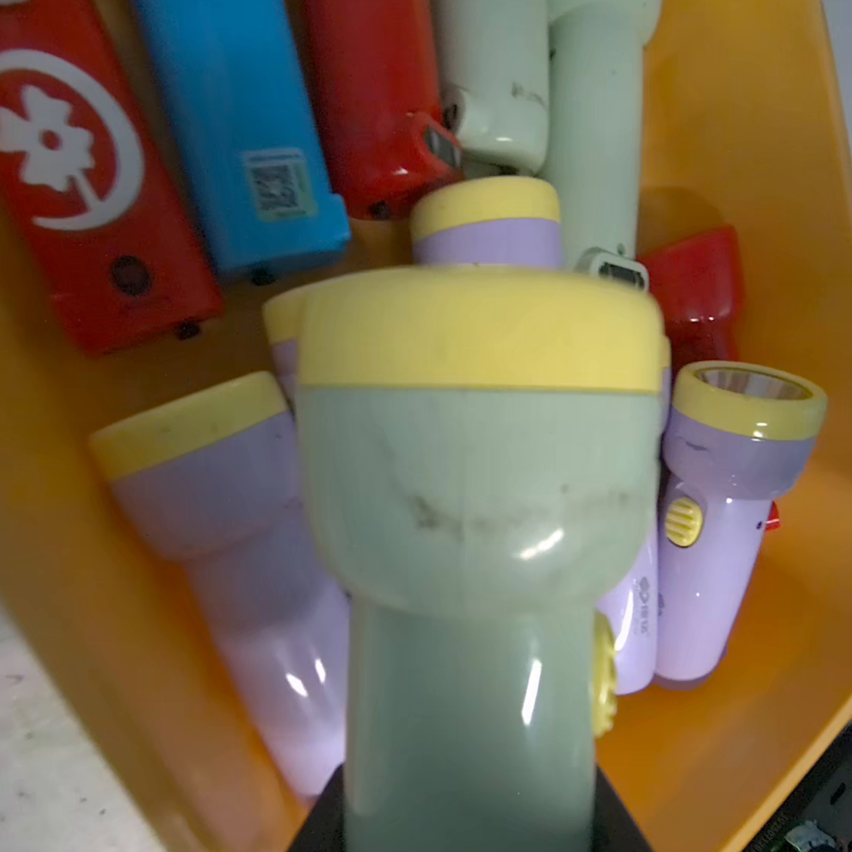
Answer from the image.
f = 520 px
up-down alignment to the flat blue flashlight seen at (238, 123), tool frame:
4.0 in up
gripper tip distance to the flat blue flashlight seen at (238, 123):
5.6 in
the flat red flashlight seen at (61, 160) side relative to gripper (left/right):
Left
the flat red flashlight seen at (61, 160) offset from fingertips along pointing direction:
2.6 in
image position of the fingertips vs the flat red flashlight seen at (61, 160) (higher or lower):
Lower
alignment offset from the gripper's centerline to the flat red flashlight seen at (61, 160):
3.4 in left / 3.7 in up
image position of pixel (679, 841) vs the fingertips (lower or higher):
Lower
